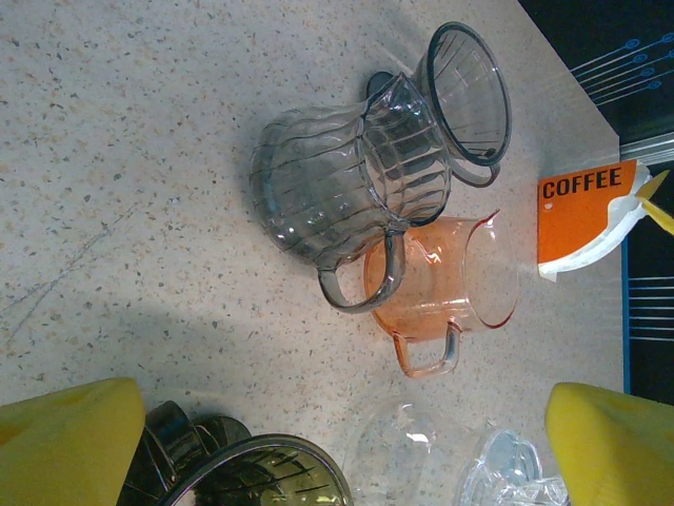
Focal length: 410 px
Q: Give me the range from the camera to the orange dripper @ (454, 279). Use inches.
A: The camera is 10.3 inches from the orange dripper @ (454, 279).
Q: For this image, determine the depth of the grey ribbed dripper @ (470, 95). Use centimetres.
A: Roughly 33.5 centimetres from the viewpoint.
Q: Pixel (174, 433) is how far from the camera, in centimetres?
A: Looks like 15.4 centimetres.
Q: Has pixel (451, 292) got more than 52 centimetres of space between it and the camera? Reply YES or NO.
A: NO
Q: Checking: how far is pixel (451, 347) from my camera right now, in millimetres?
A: Roughly 264 millimetres from the viewpoint.
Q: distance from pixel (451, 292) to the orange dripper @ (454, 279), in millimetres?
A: They're about 9 millimetres apart.
